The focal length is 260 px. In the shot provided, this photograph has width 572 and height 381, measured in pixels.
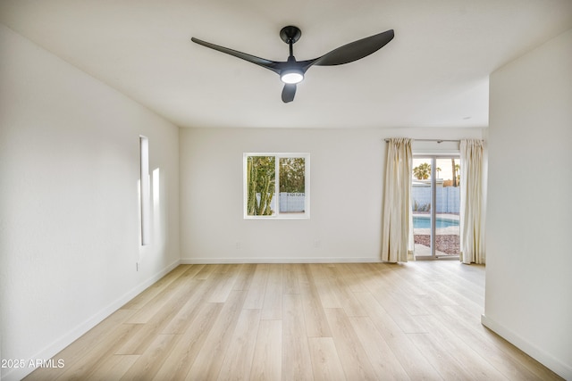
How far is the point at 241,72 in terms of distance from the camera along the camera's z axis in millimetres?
2295

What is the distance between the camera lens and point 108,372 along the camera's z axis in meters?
1.84

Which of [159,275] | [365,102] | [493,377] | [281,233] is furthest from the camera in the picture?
[281,233]

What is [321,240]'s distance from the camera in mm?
4566

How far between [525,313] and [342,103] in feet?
8.68

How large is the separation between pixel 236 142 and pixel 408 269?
3575 millimetres

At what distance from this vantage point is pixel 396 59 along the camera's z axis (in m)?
2.08

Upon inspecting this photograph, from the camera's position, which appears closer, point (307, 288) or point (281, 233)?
point (307, 288)

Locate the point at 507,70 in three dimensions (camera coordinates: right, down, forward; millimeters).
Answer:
(1914, -1036, 2234)

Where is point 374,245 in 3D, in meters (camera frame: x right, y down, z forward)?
(1.56, 0.98, 4.59)

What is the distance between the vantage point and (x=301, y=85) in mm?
2617

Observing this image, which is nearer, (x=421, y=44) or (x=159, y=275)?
(x=421, y=44)

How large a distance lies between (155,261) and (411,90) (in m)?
3.94

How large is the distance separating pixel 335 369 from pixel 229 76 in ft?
8.41

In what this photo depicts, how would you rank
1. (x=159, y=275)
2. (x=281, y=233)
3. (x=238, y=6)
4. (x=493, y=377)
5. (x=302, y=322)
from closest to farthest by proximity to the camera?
(x=238, y=6), (x=493, y=377), (x=302, y=322), (x=159, y=275), (x=281, y=233)

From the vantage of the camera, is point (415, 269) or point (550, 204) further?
point (415, 269)

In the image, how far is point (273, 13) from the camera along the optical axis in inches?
60.1

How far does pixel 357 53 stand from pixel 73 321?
3058 millimetres

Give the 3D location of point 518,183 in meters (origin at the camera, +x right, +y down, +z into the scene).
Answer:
(1.91, -0.06, 2.12)

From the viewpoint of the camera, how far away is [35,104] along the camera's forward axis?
1872 mm

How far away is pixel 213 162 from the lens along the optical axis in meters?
4.51

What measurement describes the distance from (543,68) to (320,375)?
110 inches

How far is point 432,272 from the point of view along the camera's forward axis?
4.03 metres
